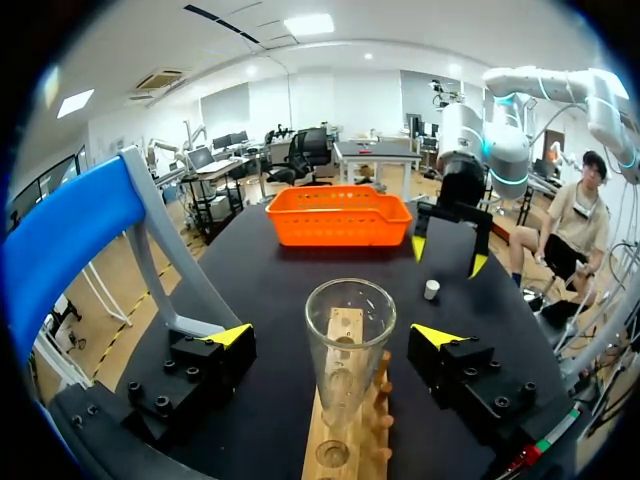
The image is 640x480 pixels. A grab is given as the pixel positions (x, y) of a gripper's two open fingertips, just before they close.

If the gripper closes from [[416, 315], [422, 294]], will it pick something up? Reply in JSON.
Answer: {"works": false, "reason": "finger_hits_object"}

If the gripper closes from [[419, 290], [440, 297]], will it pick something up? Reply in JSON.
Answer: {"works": true}

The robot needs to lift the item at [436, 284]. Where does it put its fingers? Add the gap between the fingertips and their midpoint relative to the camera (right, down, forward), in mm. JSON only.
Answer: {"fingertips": [[418, 289], [441, 297]], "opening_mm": 41, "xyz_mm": [160, 70, 308]}

